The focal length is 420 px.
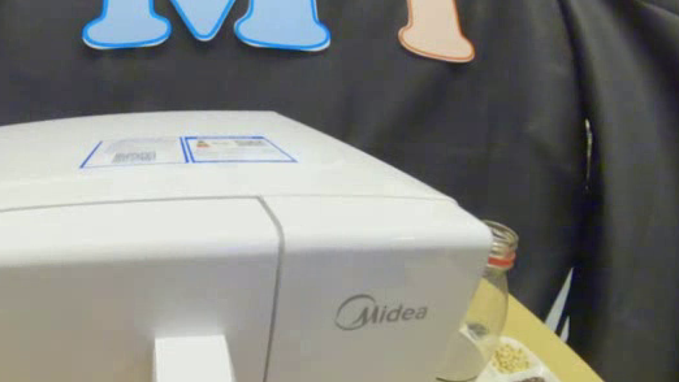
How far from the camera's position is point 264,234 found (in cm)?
10.3

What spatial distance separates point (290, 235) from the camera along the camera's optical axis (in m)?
0.105

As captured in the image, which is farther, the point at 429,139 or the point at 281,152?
the point at 429,139

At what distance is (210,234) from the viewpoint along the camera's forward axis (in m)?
0.097

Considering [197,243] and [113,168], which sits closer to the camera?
[197,243]

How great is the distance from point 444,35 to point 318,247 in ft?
2.441

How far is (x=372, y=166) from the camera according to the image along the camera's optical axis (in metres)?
0.183

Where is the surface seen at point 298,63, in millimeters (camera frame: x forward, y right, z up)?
(625, -48, 228)

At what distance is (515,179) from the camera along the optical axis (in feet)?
2.697

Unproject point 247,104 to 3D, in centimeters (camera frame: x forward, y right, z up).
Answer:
(60.4, -12.7, 14.9)

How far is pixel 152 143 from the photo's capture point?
0.186 metres

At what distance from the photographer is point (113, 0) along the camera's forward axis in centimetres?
47.1

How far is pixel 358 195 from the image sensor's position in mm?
138

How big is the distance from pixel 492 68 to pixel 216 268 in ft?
2.684

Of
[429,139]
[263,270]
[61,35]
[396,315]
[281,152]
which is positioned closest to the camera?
[263,270]

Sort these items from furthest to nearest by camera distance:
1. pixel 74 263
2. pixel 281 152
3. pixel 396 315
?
1. pixel 281 152
2. pixel 396 315
3. pixel 74 263

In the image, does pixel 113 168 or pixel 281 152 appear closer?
pixel 113 168

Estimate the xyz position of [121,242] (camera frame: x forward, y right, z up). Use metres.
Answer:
(0.088, -0.051, -0.013)

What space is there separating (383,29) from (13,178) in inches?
26.38

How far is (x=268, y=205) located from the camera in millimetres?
117

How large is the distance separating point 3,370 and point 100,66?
0.529 meters

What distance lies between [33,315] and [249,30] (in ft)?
1.926
